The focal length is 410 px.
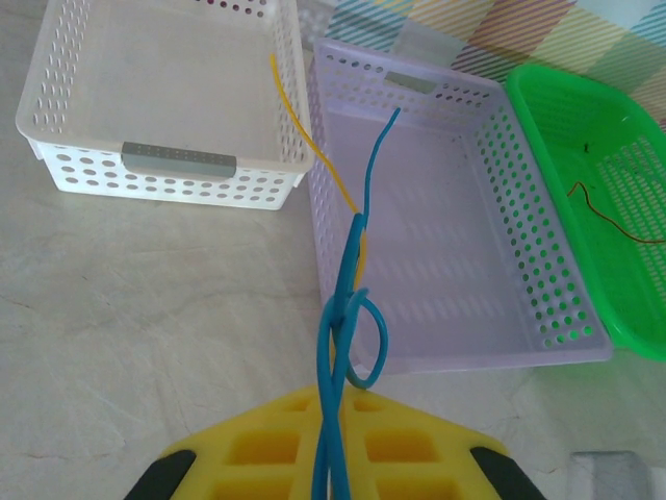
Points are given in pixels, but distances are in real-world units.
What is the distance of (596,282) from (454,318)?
0.132 m

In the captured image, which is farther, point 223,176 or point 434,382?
point 434,382

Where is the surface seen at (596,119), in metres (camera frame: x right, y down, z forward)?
(0.394, -0.193, 0.591)

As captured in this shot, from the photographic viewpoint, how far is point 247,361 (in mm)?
329

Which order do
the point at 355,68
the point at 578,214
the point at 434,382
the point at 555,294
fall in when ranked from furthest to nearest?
the point at 578,214 → the point at 355,68 → the point at 555,294 → the point at 434,382

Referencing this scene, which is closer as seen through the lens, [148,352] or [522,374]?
[148,352]

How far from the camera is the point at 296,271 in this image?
38.0 centimetres

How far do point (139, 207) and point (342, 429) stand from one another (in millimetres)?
338

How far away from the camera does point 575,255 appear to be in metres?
0.390

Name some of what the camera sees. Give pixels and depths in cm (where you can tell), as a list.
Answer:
- white basket (178, 186): 34.3 cm
- cables (349, 261)

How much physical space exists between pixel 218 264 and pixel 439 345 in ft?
0.731

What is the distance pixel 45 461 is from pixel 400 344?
0.922ft

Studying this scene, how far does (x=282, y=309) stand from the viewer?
1.178 feet

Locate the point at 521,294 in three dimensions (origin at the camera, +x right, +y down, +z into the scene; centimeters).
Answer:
(21.6, 4.7, 45.0)

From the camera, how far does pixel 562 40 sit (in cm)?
51.9

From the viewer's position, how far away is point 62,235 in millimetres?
323

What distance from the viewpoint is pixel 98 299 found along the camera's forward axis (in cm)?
31.1

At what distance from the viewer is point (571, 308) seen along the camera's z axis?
39.5 centimetres
